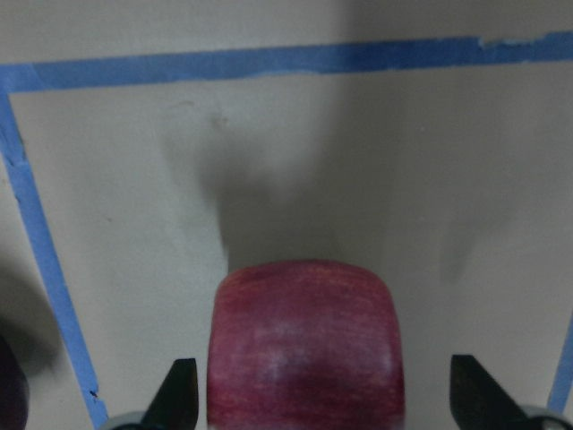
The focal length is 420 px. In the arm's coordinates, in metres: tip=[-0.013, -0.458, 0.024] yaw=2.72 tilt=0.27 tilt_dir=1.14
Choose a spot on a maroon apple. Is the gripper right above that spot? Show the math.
Maroon apple: pixel (305, 356)
Where the gripper would land: (316, 315)
Error right in the image ~ -0.006 m
Error up in the image ~ 0.027 m, after correcting for the viewing angle (in raw pixels, the point is below the landing spot)
Image right, in the arm's axes = (cos(yaw), sin(yaw)) = (cos(2.72), sin(2.72)) = (-0.912, 0.409)
Image up, in the arm's axes = (-sin(yaw), cos(yaw)) = (-0.409, -0.912)
Move = error right * image right + error up * image up = -0.006 * (-0.912, 0.409) + 0.027 * (-0.409, -0.912) = (-0.006, -0.027) m
Goal = tip + move = (-0.013, -0.458) + (-0.006, -0.027) = (-0.019, -0.485) m
Length of the move = sqrt((-0.006)**2 + (-0.027)**2) = 0.028 m
Lined up (within 0.02 m)? 0.028 >= 0.02, so no
